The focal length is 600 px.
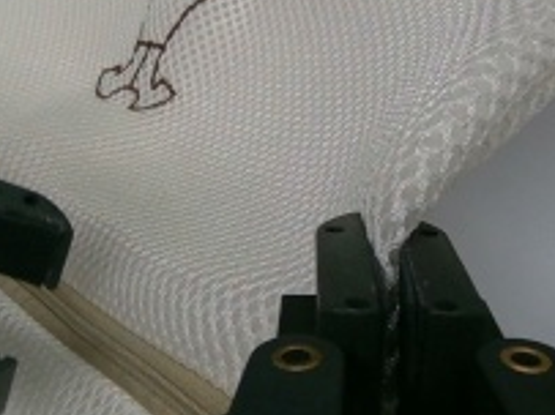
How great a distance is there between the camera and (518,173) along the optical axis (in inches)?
7.80

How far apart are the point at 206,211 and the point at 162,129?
0.045 meters

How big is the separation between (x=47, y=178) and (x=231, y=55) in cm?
8.0

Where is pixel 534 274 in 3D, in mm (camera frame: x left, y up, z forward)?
(-79, -21, 176)

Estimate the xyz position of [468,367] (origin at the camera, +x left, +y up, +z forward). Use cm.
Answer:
(-2.4, -2.0, 7.1)

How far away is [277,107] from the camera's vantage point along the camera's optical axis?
8.44 inches

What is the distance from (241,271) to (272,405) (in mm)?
113

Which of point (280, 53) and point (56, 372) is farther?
point (280, 53)

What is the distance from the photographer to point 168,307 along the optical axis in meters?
0.173

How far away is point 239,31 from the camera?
22.9 centimetres

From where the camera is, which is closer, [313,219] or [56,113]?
[313,219]

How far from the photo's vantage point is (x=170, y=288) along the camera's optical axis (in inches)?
6.92

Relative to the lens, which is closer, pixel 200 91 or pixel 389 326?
pixel 389 326

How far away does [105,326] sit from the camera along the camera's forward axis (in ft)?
0.580

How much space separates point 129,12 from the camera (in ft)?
0.877

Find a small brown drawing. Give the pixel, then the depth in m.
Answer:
(170, 25), 0.246 m

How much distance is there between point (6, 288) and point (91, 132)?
7.2 cm

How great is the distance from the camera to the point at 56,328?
0.585ft
